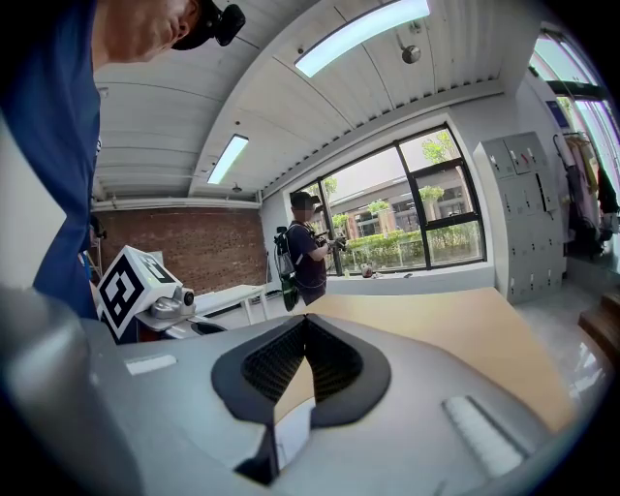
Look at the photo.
Q1. Is it the point at (440, 288) or the point at (328, 151) that's closer to the camera?
A1. The point at (440, 288)

Q2. does the point at (196, 153) sit further than 3 meters away from the lens
Write 1 for yes and 0 for no.
A2. 0

Q3. Depth of the point at (176, 209) from the viewer? Round it.
A3. Around 2.4 meters

Q4. What's the depth of the point at (372, 196) in this frame? Round it.
A4. Around 2.4 meters

Q5. How far does the camera sit from the point at (383, 259)? Round it.
A5. Around 2.4 meters

Q6. Along the viewing direction, how far away is the point at (394, 325)? Round it.
A6. Around 0.5 meters

